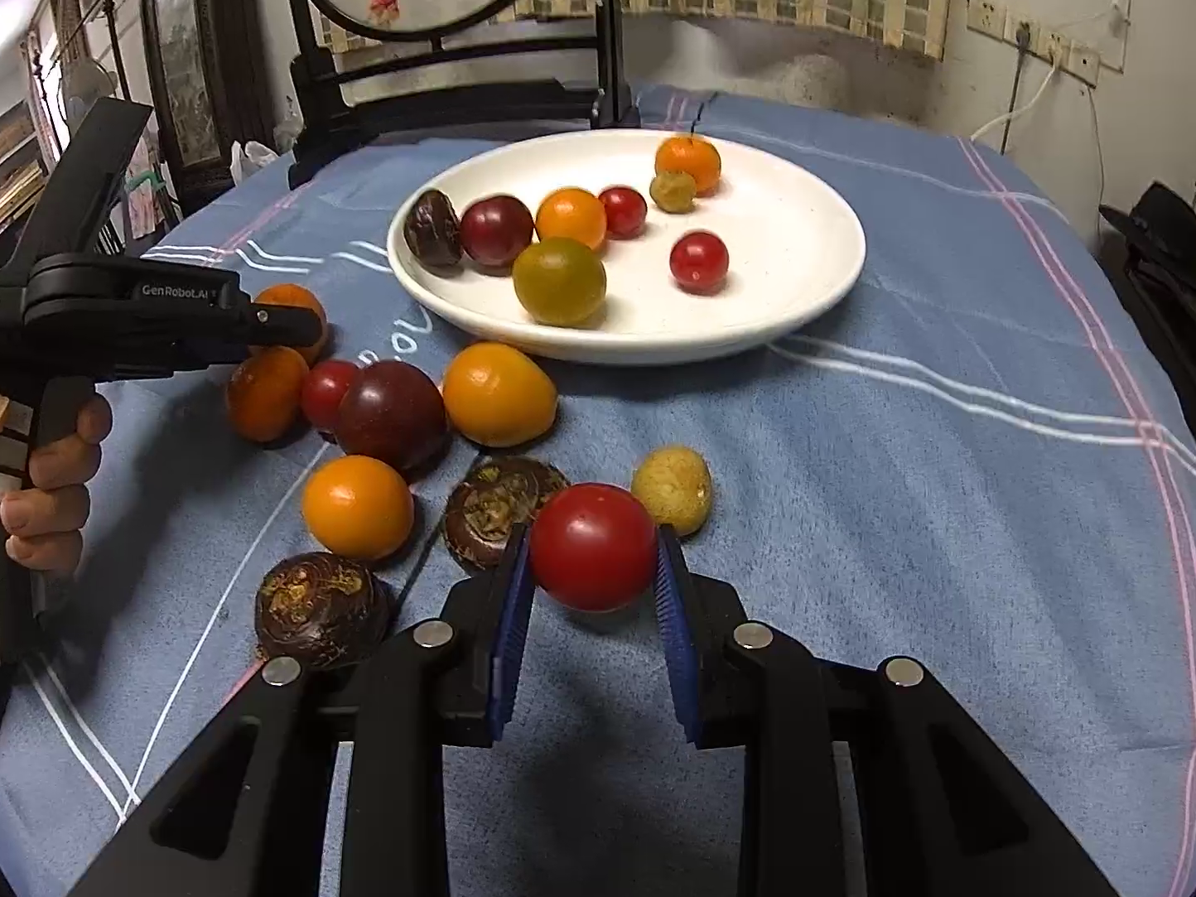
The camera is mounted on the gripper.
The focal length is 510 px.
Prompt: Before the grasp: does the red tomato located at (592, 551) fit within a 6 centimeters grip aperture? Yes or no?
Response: yes

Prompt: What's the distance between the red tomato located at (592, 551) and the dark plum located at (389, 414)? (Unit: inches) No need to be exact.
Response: 4 inches

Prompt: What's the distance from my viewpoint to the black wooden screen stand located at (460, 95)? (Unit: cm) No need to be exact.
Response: 42 centimeters

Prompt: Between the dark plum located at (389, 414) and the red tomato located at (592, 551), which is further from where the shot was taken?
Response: the dark plum

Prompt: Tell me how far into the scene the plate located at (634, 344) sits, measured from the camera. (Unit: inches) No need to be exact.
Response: 7 inches

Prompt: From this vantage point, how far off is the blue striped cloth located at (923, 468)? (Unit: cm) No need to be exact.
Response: 17 centimeters

